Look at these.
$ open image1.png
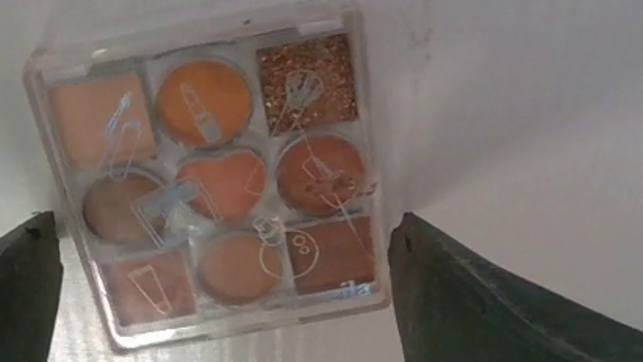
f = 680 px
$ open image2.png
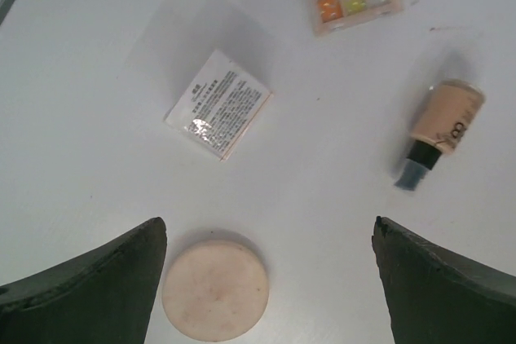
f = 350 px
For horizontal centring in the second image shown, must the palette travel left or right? left
